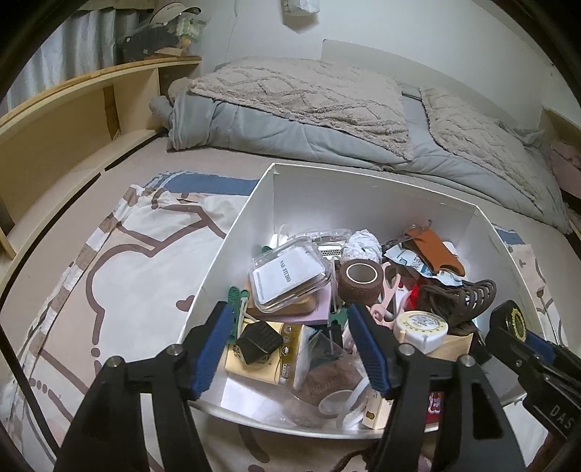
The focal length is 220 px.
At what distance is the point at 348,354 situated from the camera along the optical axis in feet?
0.485

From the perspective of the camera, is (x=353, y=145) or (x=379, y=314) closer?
(x=379, y=314)

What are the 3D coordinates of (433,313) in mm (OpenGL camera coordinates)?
(137, -61, -173)

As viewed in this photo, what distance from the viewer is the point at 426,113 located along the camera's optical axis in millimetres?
619

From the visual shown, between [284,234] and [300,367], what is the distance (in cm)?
20.0

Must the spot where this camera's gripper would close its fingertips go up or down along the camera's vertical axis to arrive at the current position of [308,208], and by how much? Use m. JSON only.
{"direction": "up", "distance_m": 0.088}

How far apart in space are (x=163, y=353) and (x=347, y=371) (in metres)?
0.115

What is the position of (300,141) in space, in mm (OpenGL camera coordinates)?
(32, 281, -537)

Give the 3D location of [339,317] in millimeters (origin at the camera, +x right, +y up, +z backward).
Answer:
(44, -60, -184)

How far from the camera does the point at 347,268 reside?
0.663 feet

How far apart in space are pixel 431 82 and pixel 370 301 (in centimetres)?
105.7

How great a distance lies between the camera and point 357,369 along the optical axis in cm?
13.1

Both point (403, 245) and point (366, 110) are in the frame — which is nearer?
point (403, 245)

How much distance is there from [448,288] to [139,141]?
0.863m

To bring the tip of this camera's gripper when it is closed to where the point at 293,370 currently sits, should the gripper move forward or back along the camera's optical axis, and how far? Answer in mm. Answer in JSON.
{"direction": "forward", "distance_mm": 19}

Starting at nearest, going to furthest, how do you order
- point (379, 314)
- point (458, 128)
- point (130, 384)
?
point (130, 384) → point (379, 314) → point (458, 128)

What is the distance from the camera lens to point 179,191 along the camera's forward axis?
0.363 m

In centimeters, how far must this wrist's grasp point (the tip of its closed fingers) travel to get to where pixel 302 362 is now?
5.5

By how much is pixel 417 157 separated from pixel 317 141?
1.000 ft

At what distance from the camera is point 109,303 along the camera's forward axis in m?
0.201

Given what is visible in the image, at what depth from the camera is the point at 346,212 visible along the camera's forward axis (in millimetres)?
284

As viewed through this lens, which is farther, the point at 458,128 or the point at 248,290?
the point at 458,128

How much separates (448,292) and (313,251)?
0.137 meters

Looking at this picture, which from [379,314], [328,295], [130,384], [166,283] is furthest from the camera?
[166,283]

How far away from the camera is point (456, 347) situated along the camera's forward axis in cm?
14.8

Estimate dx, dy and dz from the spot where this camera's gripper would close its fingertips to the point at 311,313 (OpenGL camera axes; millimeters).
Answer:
(20, -21, -56)

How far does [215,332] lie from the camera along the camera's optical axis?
8.7 centimetres
